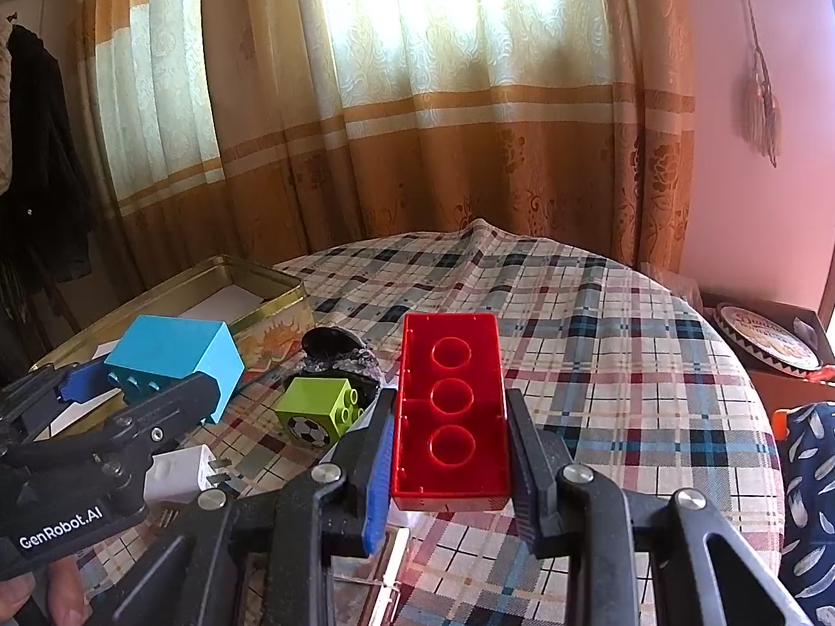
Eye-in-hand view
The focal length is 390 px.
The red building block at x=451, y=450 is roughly 0.031m across.
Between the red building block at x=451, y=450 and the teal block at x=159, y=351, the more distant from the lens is the teal block.
